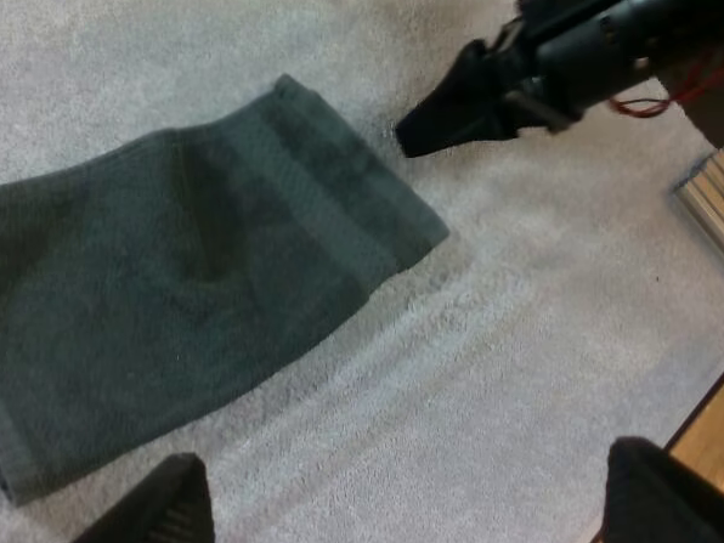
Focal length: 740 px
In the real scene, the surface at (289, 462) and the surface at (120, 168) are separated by 0.191 m, point to point.
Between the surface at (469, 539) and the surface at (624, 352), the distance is 0.181 m.
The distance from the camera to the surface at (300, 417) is 0.411 m.
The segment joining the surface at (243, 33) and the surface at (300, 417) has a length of 0.254 m.
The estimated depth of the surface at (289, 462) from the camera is 0.400 m.
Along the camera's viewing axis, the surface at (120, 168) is 0.426 m out.
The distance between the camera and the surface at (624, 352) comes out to 0.514 m.
